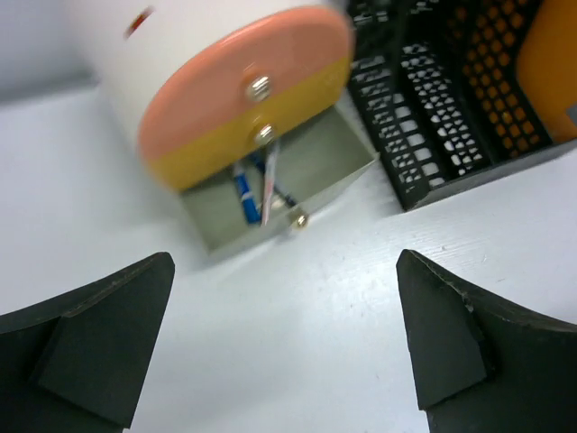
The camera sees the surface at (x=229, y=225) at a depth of 0.43 meters.
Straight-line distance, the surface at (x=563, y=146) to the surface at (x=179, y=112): 0.43 meters.
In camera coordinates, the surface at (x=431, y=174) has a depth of 0.48 meters.
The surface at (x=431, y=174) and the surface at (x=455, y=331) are 0.42 meters apart.
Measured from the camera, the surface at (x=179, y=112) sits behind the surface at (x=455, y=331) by 0.17 meters.
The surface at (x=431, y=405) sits 0.11 meters from the camera.
